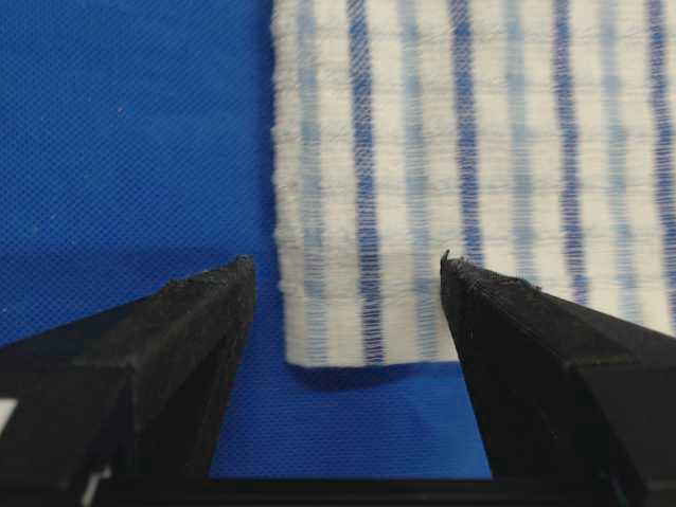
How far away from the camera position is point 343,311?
0.172 meters

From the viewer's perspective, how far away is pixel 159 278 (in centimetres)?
17.2

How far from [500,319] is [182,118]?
0.098 meters

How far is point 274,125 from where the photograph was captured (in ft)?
0.576

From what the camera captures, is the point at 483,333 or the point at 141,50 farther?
the point at 141,50

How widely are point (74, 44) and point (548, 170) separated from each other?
0.127 m

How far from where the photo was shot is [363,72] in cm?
17.5

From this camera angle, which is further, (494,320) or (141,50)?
(141,50)

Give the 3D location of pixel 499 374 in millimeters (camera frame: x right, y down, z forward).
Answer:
(33, 24, 136)

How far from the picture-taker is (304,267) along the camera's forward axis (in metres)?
0.172

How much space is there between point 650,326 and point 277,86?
118 mm

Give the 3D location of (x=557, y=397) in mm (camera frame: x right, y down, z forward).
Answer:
(32, 21, 98)

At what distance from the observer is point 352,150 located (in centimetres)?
17.4

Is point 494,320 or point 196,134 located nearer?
point 494,320

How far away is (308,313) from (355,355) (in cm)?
1.6

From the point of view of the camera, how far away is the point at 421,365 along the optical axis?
0.179 meters

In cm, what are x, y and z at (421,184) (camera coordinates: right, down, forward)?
(2.2, -1.8, 17.6)

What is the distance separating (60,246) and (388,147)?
0.286ft

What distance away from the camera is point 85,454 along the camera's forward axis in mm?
86

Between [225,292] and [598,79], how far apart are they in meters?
0.117

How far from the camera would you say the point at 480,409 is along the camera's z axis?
0.136 metres
